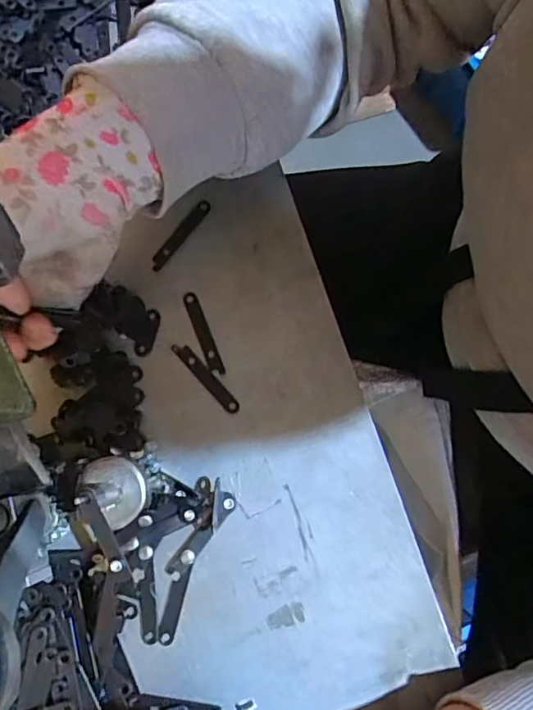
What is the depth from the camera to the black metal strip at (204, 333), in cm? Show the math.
Opposite edges: (187, 292), (219, 375)
Physical size parallel to the image plane ~ 5.4 cm
Apparent size = sqrt((219 - 187)**2 + (375 - 292)**2) = 89 px
Focal length ~ 550 px
Distance from the camera = focal length * physical size / apparent size = 550 * 5.4 / 89 = 33.4 cm
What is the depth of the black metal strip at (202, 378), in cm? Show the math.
Opposite edges: (174, 344), (236, 413)
Physical size parallel to the image plane ~ 5.5 cm
Apparent size = sqrt((236 - 174)**2 + (413 - 344)**2) = 93 px
Distance from the camera = focal length * physical size / apparent size = 550 * 5.5 / 93 = 32.5 cm
